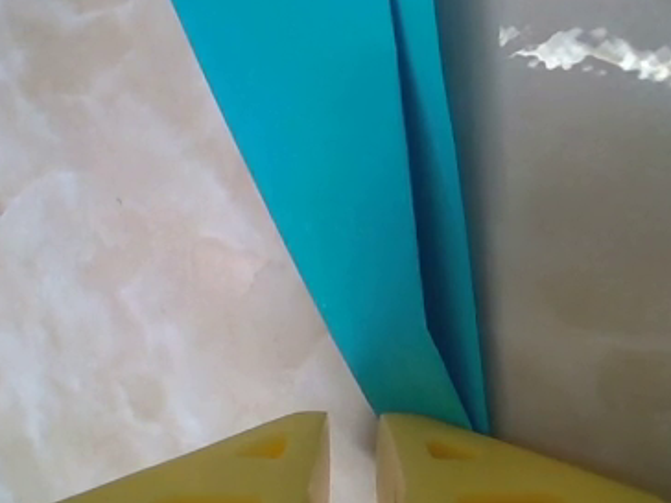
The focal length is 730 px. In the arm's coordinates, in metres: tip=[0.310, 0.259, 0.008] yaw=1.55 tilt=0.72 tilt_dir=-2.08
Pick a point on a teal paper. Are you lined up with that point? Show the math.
Teal paper: at (450, 297)
Going straight down, the gripper lands at: (376, 436)
Error right in the image ≈ 0.013 m
Error up in the image ≈ 0.022 m
Image right, in the arm's axes = (cos(yaw), sin(yaw)) = (cos(1.55), sin(1.55)) = (0.021, 1.000)
Image up, in the arm's axes = (-sin(yaw), cos(yaw)) = (-1.000, 0.021)
Move = error right × image right + error up × image up = 0.013 × (0.021, 1.000) + 0.022 × (-1.000, 0.021) = (-0.022, 0.013) m
New position = tip + move = (0.310, 0.259) + (-0.022, 0.013) = (0.288, 0.272) m
Distance to move = √((-0.022)² + 0.013²) = 0.026 m
Lined up (within 0.02 m)? 0.026 ≥ 0.02, so no
